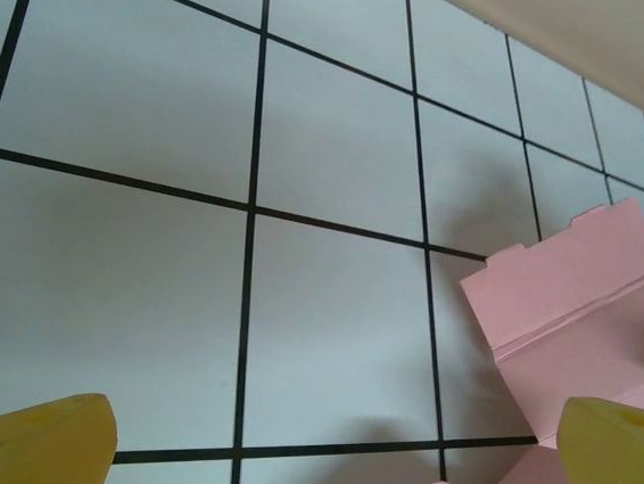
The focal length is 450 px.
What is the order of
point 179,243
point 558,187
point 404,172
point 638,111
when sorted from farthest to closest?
1. point 638,111
2. point 558,187
3. point 404,172
4. point 179,243

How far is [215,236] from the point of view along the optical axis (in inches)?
7.45

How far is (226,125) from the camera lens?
0.21 meters

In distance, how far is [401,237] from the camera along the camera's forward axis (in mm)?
238

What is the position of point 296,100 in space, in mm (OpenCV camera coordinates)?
(-13, -72, 233)

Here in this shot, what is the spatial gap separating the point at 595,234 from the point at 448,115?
120 mm

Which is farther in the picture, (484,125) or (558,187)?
(558,187)

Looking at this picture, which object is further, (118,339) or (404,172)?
(404,172)

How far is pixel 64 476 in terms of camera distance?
3.07 inches

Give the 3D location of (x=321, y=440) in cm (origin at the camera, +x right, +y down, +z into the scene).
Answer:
(0.0, 8.1, 18.2)

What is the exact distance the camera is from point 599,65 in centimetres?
42.5

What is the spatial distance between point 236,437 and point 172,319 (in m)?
0.05

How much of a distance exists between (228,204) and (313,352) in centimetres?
7.4

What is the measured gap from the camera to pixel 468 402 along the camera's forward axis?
22.5 cm

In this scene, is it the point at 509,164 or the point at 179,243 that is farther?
the point at 509,164

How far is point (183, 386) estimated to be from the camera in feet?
0.54

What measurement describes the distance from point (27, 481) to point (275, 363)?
119mm

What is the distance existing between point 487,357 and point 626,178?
25.4 centimetres

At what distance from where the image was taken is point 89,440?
8.5cm

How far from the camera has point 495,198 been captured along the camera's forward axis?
28.7 cm

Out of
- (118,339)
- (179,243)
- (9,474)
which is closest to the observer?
(9,474)

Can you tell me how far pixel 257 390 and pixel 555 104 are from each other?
33.2 cm

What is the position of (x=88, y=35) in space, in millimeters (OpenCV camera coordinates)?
(-98, -86, 190)
